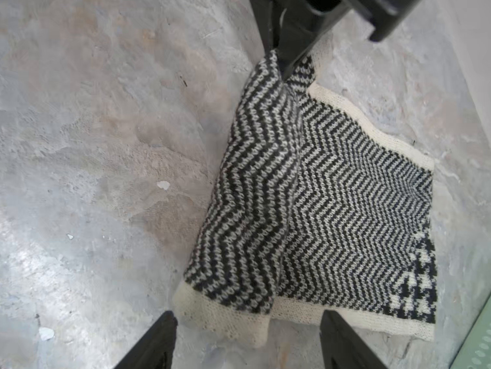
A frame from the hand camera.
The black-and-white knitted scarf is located 139 millimetres from the end effector's fingertips.
